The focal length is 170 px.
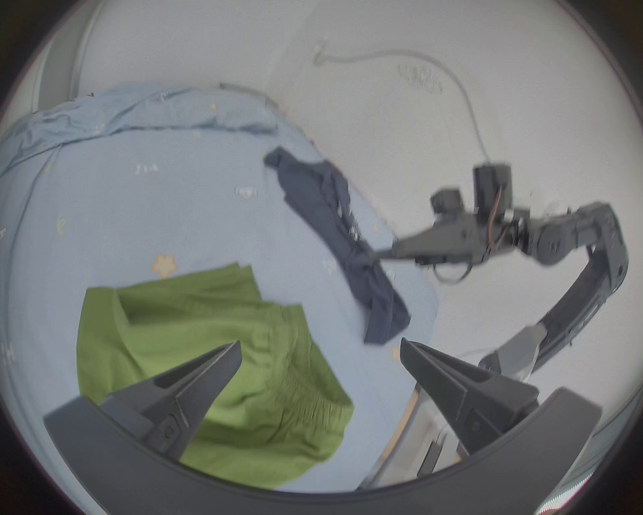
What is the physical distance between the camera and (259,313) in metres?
0.212

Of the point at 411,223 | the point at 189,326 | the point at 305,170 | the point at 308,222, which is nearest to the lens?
the point at 189,326

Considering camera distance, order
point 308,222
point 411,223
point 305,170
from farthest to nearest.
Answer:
point 411,223 → point 305,170 → point 308,222

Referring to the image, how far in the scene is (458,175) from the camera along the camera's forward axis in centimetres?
49.1

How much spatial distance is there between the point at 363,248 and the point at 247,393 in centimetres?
38.1

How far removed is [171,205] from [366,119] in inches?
32.05

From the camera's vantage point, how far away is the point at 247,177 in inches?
15.31

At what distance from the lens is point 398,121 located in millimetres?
561

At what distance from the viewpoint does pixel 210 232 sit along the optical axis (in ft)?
0.853

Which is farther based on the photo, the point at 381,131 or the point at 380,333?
the point at 381,131

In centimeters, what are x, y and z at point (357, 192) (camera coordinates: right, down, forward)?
(16.0, -28.7, 73.1)

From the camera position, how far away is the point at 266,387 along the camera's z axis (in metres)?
0.168

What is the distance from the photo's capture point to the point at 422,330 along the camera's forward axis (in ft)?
1.404

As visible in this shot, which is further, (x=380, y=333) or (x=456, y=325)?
(x=456, y=325)

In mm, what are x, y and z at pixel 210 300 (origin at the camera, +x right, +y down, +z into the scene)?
(-141, 54, 194)

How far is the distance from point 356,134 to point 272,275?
772 mm

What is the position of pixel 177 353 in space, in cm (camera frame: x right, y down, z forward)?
(-15.3, 10.2, 13.8)

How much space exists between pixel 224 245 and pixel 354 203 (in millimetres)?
511

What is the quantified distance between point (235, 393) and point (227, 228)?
25.4 centimetres

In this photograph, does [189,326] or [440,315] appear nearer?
[189,326]

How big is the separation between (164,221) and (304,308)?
0.275 metres

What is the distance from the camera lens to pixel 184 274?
0.201 metres

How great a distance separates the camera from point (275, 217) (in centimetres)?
36.8
